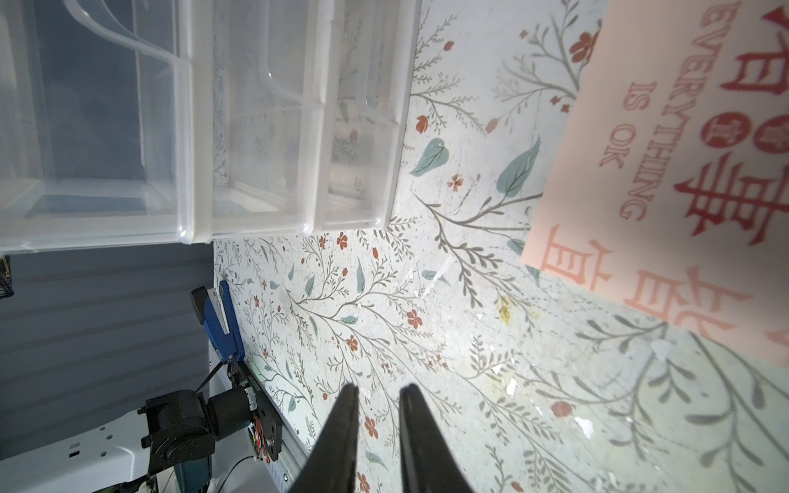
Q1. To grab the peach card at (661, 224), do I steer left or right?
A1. right

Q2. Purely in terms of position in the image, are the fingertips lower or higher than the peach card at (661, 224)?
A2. lower

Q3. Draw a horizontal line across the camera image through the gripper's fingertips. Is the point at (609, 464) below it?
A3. yes

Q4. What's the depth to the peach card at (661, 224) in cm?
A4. 12

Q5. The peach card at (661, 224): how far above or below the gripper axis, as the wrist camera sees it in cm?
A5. up: 4

